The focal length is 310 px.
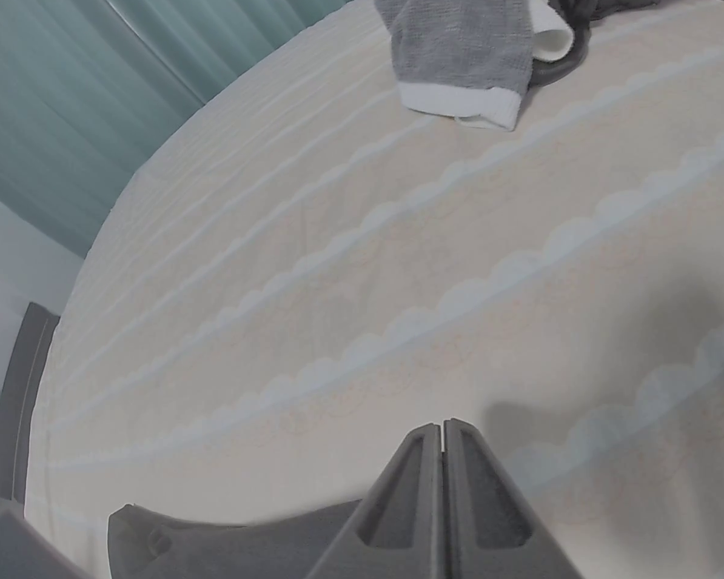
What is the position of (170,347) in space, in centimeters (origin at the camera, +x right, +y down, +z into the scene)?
(-18.0, 5.5, 28.0)

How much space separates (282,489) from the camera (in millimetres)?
151

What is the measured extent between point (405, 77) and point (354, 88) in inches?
4.30

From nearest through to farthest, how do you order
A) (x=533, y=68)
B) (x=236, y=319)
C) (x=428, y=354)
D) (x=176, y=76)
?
(x=428, y=354)
(x=533, y=68)
(x=236, y=319)
(x=176, y=76)

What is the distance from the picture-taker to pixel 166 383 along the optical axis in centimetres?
25.9

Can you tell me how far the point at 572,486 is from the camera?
0.084m

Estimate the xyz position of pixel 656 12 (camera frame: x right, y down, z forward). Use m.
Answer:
(0.254, -0.256, 0.137)

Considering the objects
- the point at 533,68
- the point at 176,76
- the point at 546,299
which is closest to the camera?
the point at 546,299

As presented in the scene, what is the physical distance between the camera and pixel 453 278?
5.78 inches

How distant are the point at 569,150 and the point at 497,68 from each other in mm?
78

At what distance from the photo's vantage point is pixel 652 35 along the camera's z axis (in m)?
0.132

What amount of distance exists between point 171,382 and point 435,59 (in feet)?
1.095

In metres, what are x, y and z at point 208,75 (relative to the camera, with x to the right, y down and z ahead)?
(-0.753, -0.946, 1.229)

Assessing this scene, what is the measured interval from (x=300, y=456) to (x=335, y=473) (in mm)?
23

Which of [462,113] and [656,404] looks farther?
[462,113]

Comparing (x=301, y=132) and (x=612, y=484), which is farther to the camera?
(x=301, y=132)

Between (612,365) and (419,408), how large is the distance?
0.080 m

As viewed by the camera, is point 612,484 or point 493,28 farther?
point 493,28

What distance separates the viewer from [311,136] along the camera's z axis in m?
0.313

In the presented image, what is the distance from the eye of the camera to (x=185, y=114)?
1.368 meters

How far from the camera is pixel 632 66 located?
133mm

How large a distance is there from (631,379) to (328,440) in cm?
13.5

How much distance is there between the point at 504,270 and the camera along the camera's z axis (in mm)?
134
